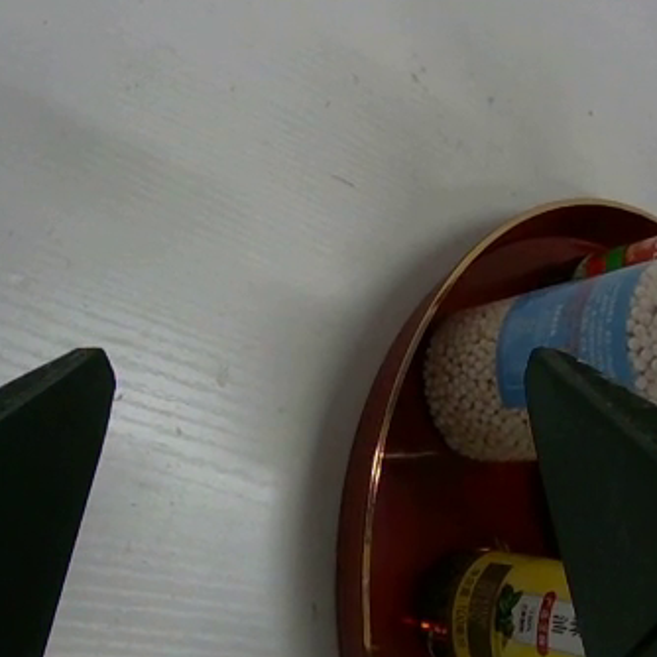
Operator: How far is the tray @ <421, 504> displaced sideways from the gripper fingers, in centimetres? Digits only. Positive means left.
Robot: -3.4
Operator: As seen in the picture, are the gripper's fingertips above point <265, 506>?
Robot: yes
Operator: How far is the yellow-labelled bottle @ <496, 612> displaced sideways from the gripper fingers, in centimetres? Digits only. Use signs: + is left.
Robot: -5.3
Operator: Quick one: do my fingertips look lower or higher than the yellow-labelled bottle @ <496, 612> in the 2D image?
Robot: higher
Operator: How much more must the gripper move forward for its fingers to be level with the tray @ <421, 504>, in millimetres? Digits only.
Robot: 29
